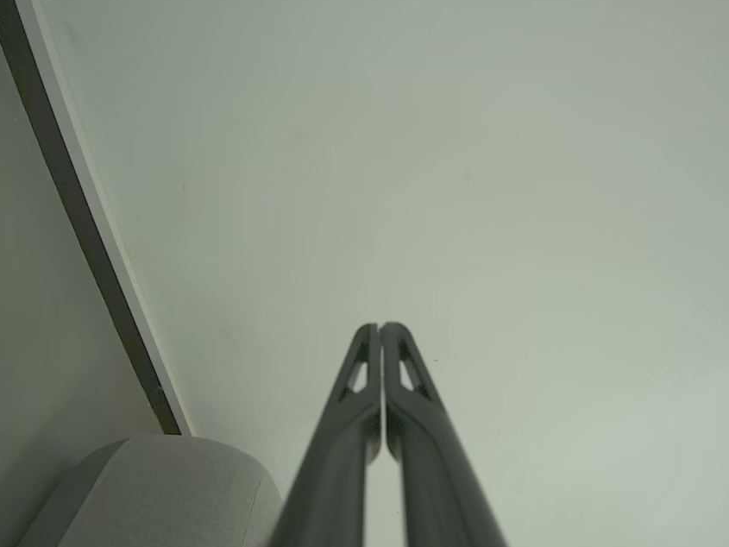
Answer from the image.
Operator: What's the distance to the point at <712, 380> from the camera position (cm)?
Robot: It's 77.4 centimetres away.
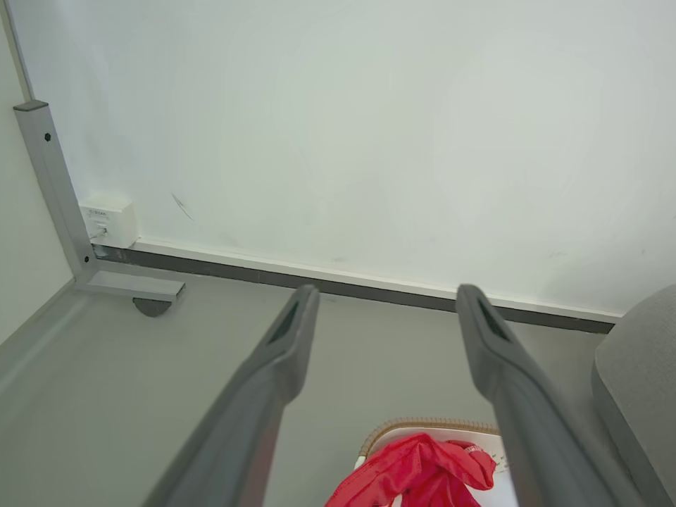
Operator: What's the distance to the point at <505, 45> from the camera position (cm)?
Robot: It's 54.5 centimetres away.
